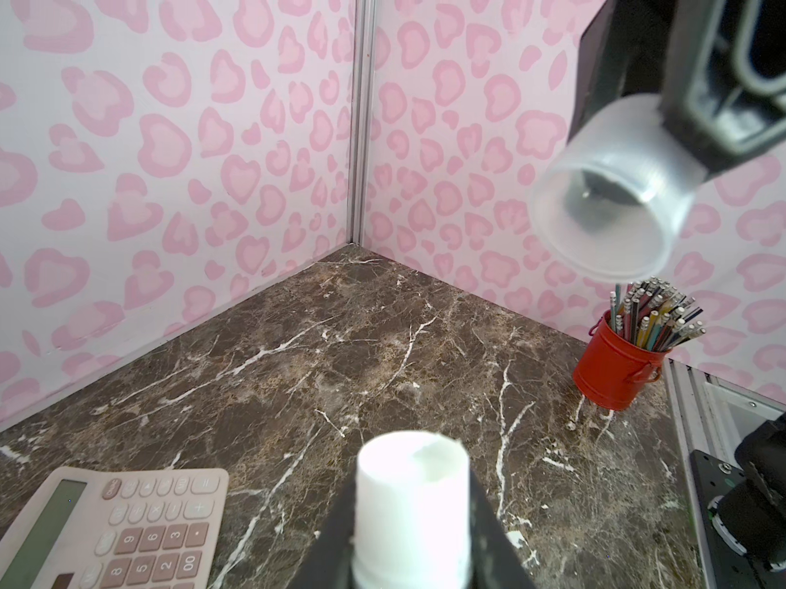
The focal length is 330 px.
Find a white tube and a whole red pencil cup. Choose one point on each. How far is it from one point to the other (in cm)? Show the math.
White tube: at (410, 510), depth ≈ 5.8 cm
Whole red pencil cup: at (617, 366), depth ≈ 47.7 cm
Difference across the image ≈ 30.7 cm
Depth difference = 47.7 − 5.8 = 41.9 cm
Total distance = √(difference across the image² + depth difference²) = √(30.7² + 41.9²) = 51.9 cm
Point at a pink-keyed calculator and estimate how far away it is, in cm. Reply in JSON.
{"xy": [106, 530], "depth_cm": 28.1}
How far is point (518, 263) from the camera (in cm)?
71.7
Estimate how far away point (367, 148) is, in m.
0.768
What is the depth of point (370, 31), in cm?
65.6
